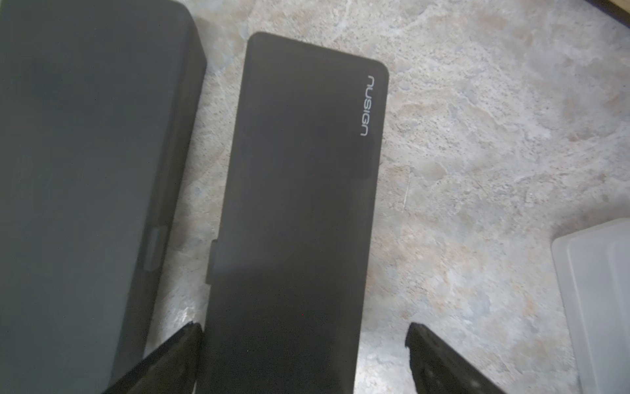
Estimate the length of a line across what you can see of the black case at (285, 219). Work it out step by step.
True size ≈ 6.6 cm
Edge pixels: (222, 212), (371, 229)
Size in pixels = √((371 - 222)² + (229 - 212)²) = 150 px
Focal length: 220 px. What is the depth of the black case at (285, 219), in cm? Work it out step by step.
Depth = focal length · true size / size in pixels = 220 · 6.6 / 150 = 9.7 cm
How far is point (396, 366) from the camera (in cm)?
12.4
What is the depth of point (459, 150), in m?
0.136
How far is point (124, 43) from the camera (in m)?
0.088
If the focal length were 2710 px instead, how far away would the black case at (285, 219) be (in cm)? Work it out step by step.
Depth = focal length · true size / size in pixels = 2710 · 6.6 / 150 = 119.2 cm
